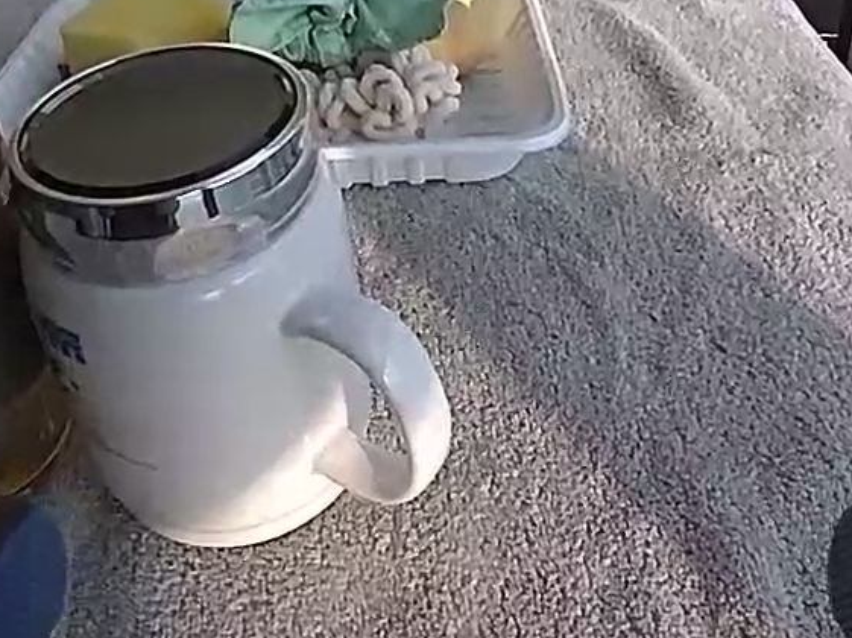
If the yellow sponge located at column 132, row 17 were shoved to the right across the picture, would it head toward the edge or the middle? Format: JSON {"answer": "the middle"}
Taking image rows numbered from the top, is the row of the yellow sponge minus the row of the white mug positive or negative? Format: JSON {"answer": "negative"}
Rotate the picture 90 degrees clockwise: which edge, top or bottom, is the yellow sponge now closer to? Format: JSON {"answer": "top"}
